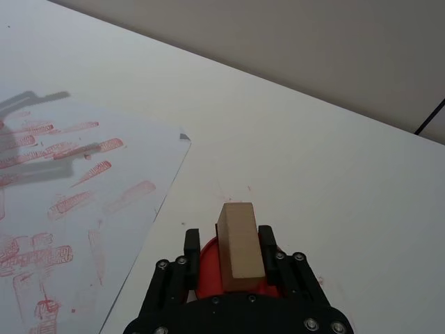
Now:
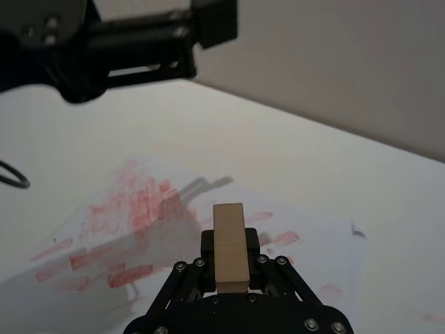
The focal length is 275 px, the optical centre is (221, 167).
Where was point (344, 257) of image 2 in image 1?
[166, 157]
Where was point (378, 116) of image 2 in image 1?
[222, 39]
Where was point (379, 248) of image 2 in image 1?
[202, 150]
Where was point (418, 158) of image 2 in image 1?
[255, 80]
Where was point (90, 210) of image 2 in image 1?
out of view
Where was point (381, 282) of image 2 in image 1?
[195, 176]
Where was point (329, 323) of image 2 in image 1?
on the gripper
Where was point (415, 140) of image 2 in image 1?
[253, 64]
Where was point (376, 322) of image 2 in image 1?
[181, 206]
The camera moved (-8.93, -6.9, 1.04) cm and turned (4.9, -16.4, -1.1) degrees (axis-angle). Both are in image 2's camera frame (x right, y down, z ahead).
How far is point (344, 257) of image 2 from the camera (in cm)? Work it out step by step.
In image 1: (166, 157)
Lens distortion: small
Without the rotation = (166, 157) rotated by (-4.9, 16.4, 1.1) degrees = (246, 180)
Shift in x = 246 − 344 = -98 px
Pixels from centre = 246 − 221 = 25 px
Depth = (focal length × move right − pixels from centre × move ahead) ÷ shift = (275 × (-8.93) − 25 × 1.04) ÷ (-98) = (-2455.75 − 26) ÷ (-98) = -2481.75 ÷ (-98) = 25.3 cm
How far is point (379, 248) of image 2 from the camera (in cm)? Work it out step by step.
In image 1: (202, 150)
Lens distortion: small
Without the rotation = (202, 150) rotated by (-4.9, 16.4, 1.1) degrees = (282, 174)
Shift in x = 282 − 379 = -97 px
Pixels from centre = 282 − 221 = 61 px
Depth = (focal length × move right − pixels from centre × move ahead) ÷ shift = (275 × (-8.93) − 61 × 1.04) ÷ (-97) = (-2455.75 − 63.44) ÷ (-97) = -2519.19 ÷ (-97) = 26.0 cm
